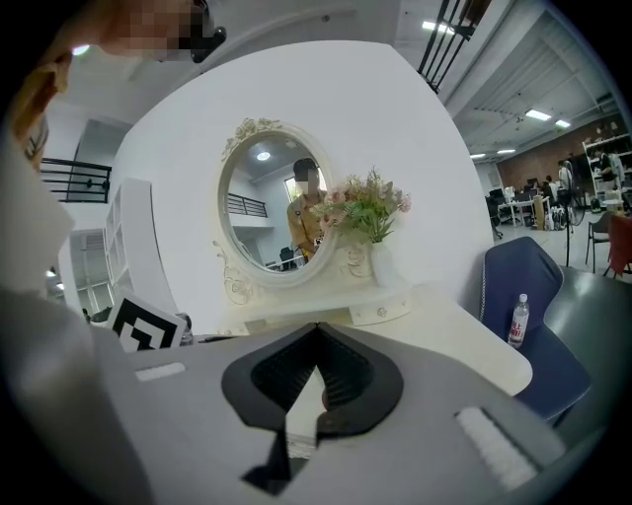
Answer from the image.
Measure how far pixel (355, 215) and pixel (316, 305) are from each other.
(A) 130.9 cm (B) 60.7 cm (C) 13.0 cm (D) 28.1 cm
D
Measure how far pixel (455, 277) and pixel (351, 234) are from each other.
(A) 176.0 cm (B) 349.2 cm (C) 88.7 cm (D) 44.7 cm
D
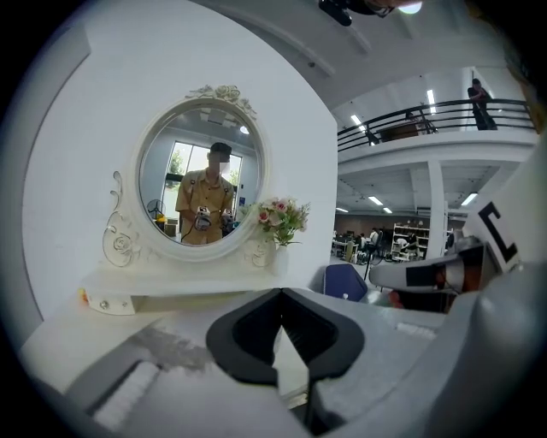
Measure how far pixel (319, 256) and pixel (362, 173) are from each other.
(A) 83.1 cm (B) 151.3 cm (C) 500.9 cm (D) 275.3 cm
D
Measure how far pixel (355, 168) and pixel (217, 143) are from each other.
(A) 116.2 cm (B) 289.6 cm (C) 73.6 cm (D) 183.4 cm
B
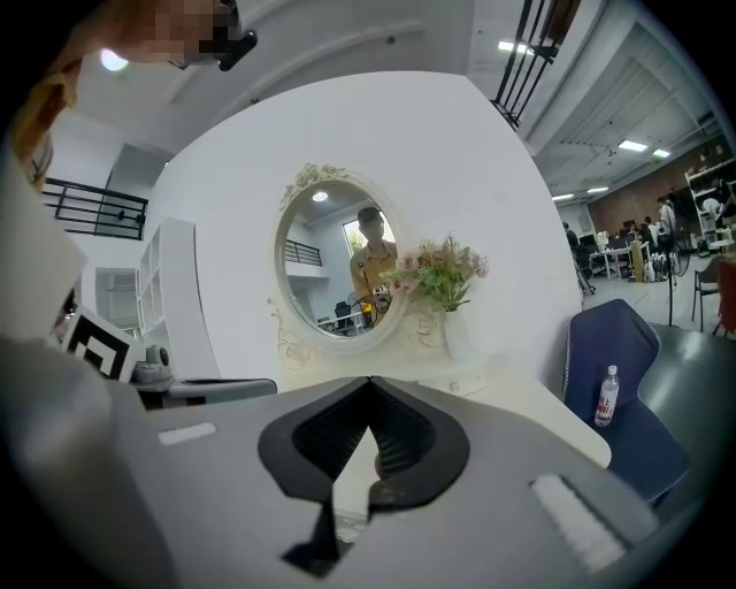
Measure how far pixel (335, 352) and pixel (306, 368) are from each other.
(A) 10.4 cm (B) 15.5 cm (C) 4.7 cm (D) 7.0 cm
B
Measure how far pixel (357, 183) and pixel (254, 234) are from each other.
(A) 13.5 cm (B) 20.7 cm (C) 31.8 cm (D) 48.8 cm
D
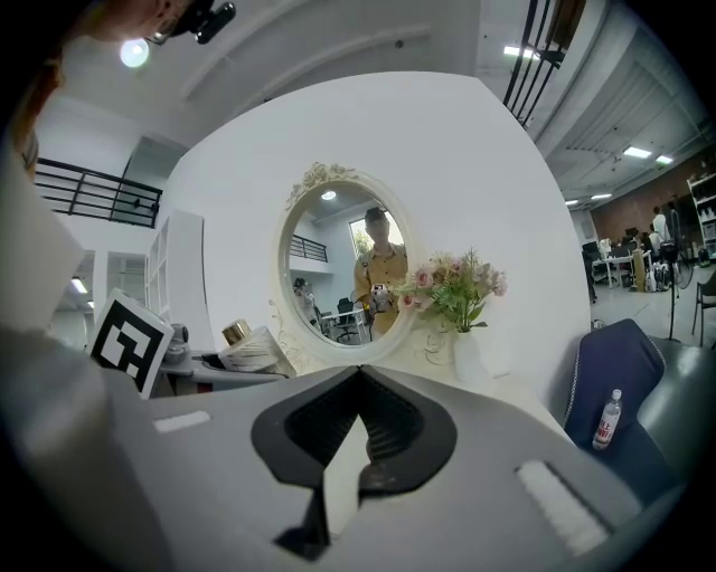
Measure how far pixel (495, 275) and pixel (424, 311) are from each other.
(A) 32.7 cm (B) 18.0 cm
B
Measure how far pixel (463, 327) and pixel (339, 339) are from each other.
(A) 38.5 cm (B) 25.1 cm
A
